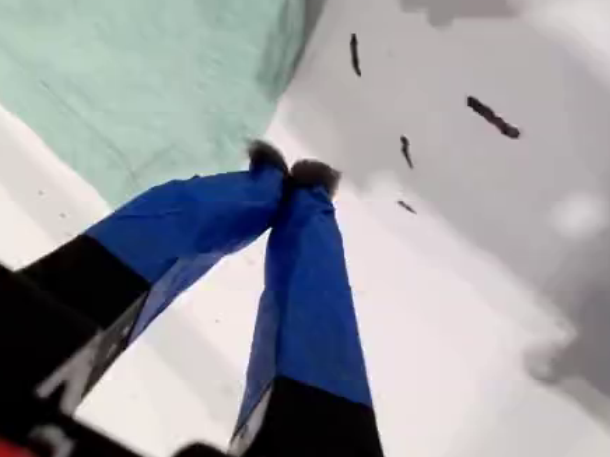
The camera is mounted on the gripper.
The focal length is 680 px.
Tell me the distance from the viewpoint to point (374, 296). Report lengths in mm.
231 millimeters
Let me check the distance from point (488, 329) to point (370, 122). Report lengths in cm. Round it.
7 centimeters
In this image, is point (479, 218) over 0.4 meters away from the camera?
no
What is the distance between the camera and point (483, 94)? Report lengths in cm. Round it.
18 centimeters
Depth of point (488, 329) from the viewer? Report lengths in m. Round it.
0.21 meters
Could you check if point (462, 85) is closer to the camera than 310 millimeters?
yes
